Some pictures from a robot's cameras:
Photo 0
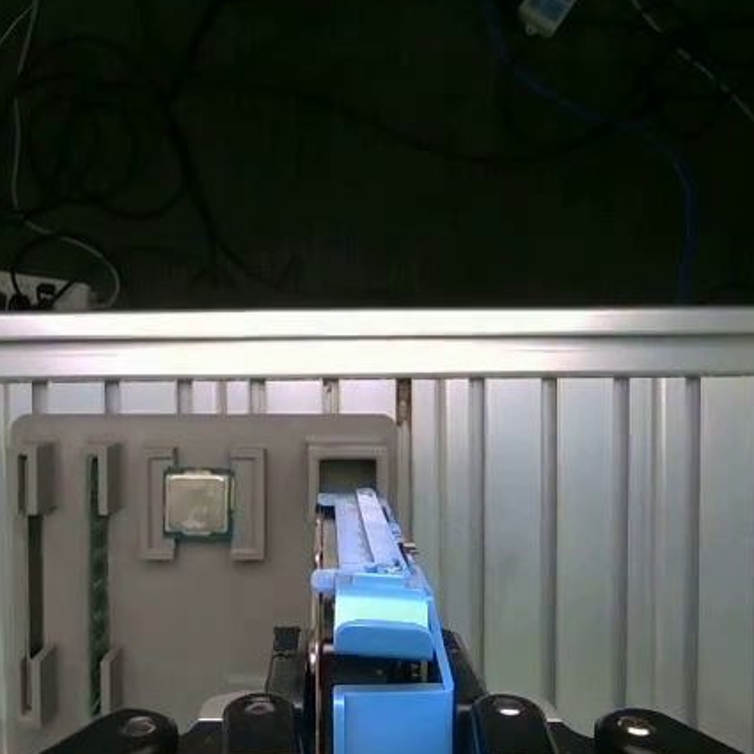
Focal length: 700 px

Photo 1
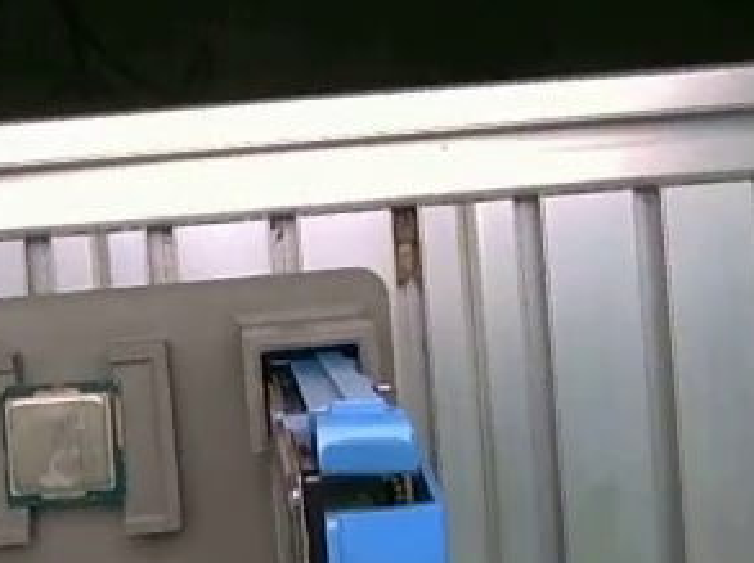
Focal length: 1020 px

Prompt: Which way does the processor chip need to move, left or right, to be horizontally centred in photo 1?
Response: right

